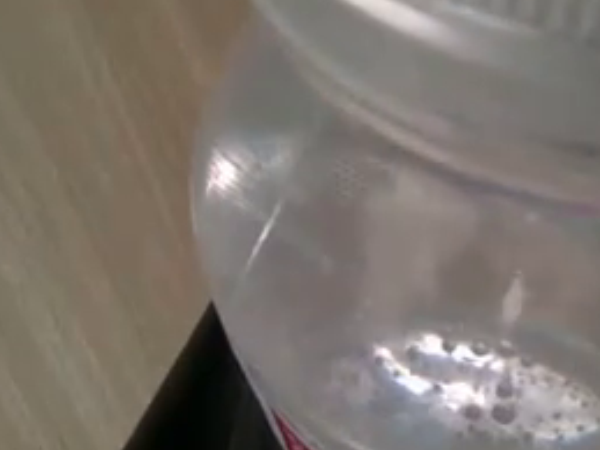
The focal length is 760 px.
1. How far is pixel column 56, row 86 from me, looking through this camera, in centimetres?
Approximately 40.1 centimetres.
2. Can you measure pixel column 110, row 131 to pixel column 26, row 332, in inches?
Approximately 4.4 inches.
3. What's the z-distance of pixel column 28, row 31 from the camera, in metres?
Approximately 0.403 metres.
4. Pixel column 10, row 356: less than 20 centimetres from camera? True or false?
False.
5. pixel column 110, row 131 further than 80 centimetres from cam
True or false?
False.
